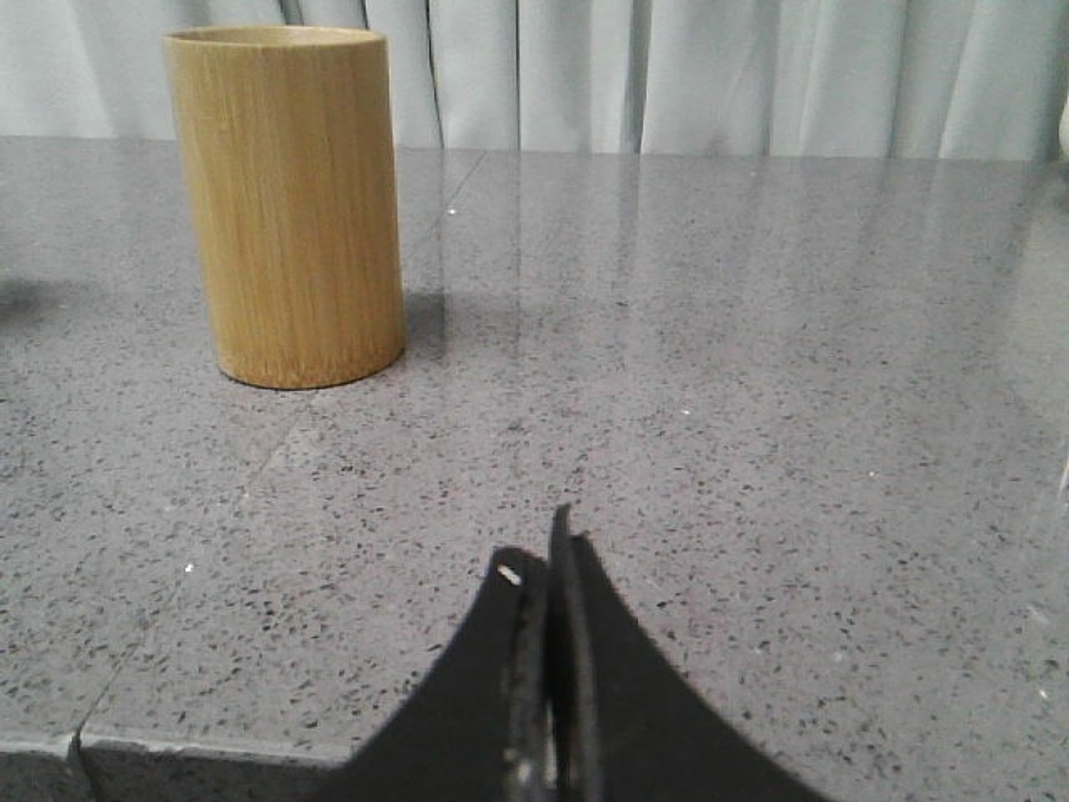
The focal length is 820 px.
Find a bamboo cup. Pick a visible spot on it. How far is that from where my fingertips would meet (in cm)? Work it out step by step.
Where the fingertips would meet: pixel (550, 607), depth ≈ 11.7 cm
Bamboo cup: pixel (279, 107), depth ≈ 28.5 cm
Ahead = object depth − fingertip depth = 28.5 − 11.7 = 16.8 cm
Right of the fingertips ≈ -8.9 cm
Down from the fingertips ≈ -12.6 cm
Distance = √(ahead² + right² + down²) = √(16.8² + (-8.9)² + (-12.6)²) = 22.8 cm
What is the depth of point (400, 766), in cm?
6.6
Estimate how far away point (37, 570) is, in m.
0.237
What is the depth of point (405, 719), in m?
0.073
